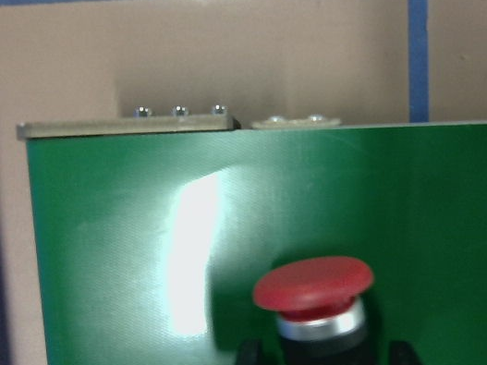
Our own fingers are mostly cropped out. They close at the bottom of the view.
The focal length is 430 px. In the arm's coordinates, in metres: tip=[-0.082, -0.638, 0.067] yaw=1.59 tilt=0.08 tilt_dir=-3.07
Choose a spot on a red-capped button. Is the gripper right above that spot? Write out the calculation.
Red-capped button: at (310, 285)
Where the gripper would land: (331, 364)
Offset right in the image: about -0.007 m
Offset up in the image: about 0.035 m
Image right, in the arm's axes = (cos(yaw), sin(yaw)) = (cos(1.59), sin(1.59)) = (-0.019, 1.000)
Image up, in the arm's axes = (-sin(yaw), cos(yaw)) = (-1.000, -0.019)
Move = offset right * image right + offset up * image up = -0.007 * (-0.019, 1.000) + 0.035 * (-1.000, -0.019) = (-0.035, -0.008) m
New position = tip + move = (-0.082, -0.638) + (-0.035, -0.008) = (-0.117, -0.646) m
Length of the move = sqrt((-0.035)^2 + (-0.008)^2) = 0.036 m
Lined up (within 0.02 m)? 0.036 >= 0.02, so no
